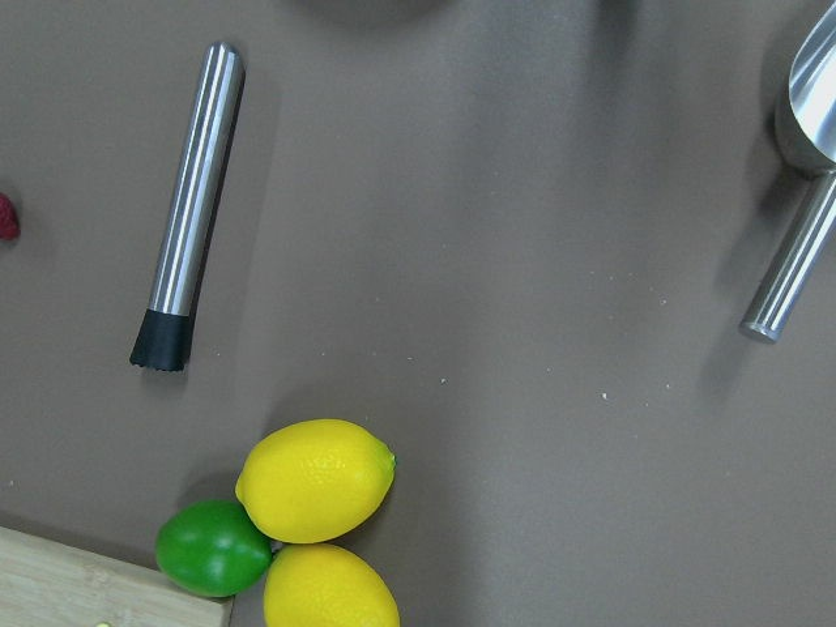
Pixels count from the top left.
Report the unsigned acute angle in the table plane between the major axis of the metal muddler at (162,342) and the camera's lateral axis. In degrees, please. 77
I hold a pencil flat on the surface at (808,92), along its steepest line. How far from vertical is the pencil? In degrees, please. 61
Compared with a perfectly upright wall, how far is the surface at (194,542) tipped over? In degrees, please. 75
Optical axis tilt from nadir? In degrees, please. 6
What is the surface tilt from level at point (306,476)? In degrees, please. 11
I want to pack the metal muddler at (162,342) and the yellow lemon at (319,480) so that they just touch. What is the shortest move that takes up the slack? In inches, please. 3
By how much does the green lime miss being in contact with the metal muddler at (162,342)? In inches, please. 3
